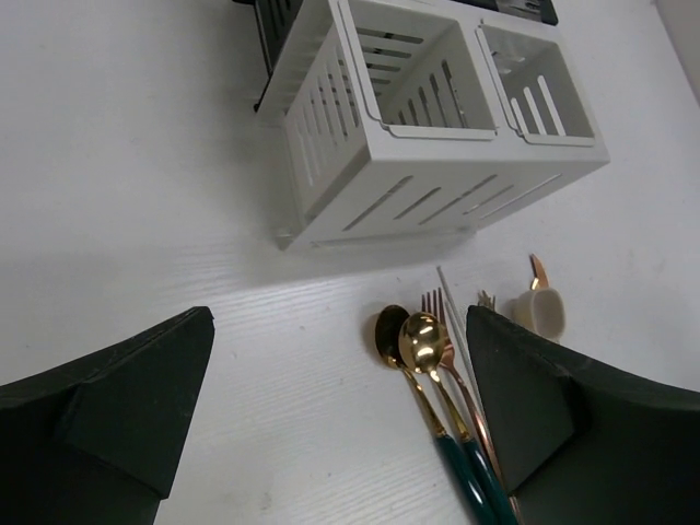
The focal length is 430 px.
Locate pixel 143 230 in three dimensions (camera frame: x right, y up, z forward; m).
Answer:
(-0.129, 0.024, 0.262)

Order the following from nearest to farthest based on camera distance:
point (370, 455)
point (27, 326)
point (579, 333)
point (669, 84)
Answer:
point (27, 326) < point (370, 455) < point (579, 333) < point (669, 84)

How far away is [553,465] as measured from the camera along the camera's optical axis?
0.270 ft

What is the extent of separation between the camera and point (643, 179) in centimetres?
55.0

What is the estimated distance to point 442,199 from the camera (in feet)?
0.875

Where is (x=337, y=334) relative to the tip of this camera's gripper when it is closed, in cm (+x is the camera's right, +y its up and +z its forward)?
(-0.5, -3.0, 15.2)

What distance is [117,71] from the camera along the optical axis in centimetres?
28.1

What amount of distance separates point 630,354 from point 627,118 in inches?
13.12

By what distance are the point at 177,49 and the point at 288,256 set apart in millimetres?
169

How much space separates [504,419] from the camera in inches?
4.30

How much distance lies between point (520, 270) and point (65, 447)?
1.274 feet

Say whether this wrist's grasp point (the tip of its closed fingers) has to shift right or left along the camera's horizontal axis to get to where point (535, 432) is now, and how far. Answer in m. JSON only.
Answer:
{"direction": "right", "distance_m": 0.045}

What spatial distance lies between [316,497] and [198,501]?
0.232ft

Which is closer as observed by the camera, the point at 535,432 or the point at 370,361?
the point at 535,432

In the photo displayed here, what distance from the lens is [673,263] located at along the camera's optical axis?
1.732ft

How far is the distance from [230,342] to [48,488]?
0.199 meters

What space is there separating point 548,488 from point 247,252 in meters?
0.237

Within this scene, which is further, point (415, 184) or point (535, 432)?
point (415, 184)

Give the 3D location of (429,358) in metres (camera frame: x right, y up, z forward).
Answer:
(0.055, -0.064, 0.307)

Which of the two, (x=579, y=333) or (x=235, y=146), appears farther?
(x=579, y=333)

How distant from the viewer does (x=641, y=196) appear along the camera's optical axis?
0.536 m

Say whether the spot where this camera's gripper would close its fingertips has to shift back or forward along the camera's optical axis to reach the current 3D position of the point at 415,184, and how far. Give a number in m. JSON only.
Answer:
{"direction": "forward", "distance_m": 0.080}

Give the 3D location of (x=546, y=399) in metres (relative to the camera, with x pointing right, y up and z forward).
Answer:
(0.039, -0.026, 0.085)

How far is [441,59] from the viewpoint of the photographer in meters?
0.259

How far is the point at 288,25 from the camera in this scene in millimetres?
269

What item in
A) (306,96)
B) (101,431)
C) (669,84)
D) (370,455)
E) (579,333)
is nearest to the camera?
(101,431)

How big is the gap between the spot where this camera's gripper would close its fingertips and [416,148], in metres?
0.097
